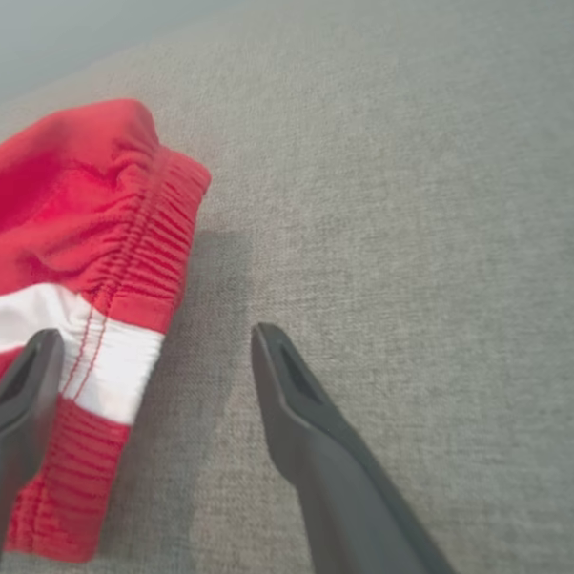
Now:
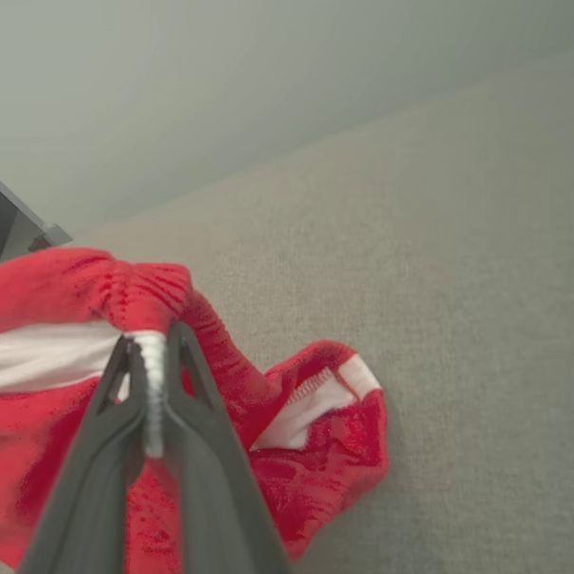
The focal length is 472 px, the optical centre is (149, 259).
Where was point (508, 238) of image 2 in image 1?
[520, 68]
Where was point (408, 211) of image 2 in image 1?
[370, 50]
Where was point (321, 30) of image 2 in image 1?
out of view
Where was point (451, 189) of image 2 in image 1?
[432, 22]
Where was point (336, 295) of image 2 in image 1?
[259, 156]
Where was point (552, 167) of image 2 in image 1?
out of view
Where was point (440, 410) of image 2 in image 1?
[418, 309]
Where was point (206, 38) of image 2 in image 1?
out of view
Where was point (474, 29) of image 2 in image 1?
out of view
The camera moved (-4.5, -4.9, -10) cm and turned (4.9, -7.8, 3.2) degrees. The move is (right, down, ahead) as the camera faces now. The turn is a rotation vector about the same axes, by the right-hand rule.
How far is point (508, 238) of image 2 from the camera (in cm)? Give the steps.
Match in image 1: (520, 68)
Lens distortion: too large to triangulate
Depth by eye: about 24.5 cm
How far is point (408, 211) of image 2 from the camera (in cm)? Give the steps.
Match in image 1: (370, 50)
Lens distortion: small
Without the rotation = (370, 50) rotated by (-4.9, 7.8, -3.2) degrees = (432, 69)
Disparity in y = 69 - 211 = -142 px
Pixels from centre = 69 - 259 = -190 px
Depth = (focal length * move down - pixels from centre * move ahead) / disparity = (472 * (-4.9) - (-190) * (-10)) / (-142) = (-2312.8 - 1900) / (-142) = -4212.8 / (-142) = 29.7 cm
